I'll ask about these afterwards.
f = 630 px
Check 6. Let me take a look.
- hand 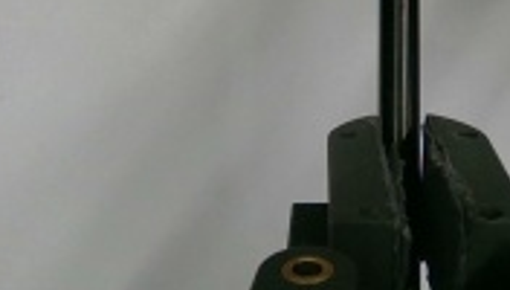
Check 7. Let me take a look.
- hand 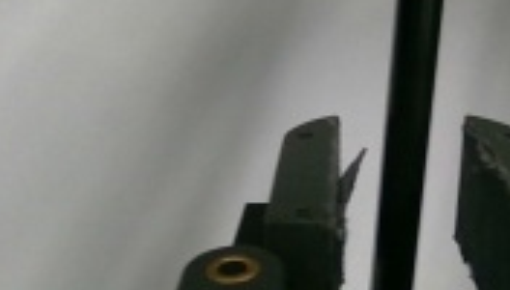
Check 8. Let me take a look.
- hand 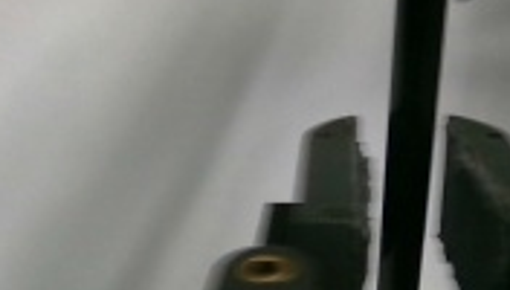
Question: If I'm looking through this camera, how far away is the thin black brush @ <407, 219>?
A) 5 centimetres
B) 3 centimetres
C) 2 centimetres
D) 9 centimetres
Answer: D) 9 centimetres

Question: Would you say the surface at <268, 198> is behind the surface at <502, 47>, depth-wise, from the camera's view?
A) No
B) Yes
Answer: A) No

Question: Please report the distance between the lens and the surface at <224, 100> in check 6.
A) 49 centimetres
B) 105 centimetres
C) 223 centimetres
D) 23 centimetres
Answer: D) 23 centimetres

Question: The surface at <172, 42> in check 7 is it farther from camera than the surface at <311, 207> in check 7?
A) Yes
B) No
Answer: A) Yes

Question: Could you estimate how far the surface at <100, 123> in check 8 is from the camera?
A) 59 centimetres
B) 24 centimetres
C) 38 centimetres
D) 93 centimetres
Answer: B) 24 centimetres

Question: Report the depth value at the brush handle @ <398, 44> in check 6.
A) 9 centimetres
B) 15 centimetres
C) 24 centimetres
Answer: A) 9 centimetres

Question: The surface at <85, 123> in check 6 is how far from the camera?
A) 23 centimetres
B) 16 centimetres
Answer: A) 23 centimetres

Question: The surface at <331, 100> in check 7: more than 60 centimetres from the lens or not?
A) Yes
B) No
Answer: B) No

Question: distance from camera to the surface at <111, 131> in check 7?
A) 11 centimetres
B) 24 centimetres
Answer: B) 24 centimetres

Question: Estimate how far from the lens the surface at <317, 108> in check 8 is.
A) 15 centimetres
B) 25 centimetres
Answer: B) 25 centimetres

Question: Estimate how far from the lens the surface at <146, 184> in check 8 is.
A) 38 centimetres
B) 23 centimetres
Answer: B) 23 centimetres

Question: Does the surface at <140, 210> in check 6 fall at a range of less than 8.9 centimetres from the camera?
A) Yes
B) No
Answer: B) No

